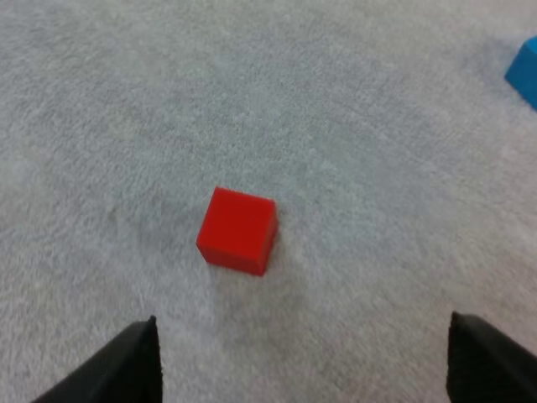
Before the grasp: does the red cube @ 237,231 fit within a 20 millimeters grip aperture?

No.

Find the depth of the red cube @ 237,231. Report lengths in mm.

308

